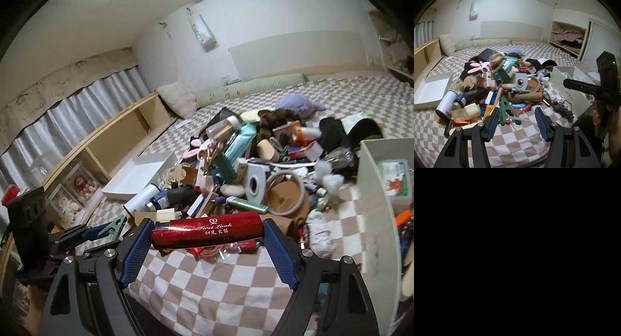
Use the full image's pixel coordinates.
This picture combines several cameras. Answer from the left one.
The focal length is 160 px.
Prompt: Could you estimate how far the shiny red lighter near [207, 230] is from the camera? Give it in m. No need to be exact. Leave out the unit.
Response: 0.10

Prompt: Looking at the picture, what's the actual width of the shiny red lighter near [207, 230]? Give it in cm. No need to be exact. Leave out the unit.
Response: 2

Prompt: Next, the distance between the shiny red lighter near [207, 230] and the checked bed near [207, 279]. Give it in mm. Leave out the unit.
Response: 206

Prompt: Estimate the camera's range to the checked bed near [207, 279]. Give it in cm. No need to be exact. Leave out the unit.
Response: 25

